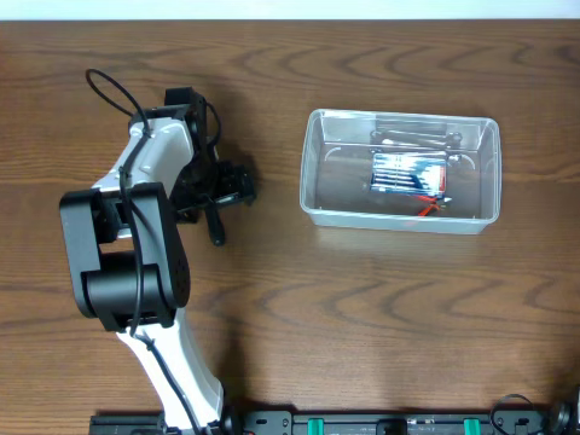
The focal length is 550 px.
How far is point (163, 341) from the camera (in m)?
0.56
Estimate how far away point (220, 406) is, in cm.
69.2
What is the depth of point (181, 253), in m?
0.56
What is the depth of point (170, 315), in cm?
54.1
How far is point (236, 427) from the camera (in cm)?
72.3
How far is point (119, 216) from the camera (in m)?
0.54
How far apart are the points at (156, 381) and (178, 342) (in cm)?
6.0
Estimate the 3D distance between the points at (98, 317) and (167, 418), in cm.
18.8
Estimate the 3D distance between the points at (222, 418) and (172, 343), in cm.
17.3
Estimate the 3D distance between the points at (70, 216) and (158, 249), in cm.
8.5
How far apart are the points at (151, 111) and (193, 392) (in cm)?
35.1
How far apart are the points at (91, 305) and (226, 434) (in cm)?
27.5
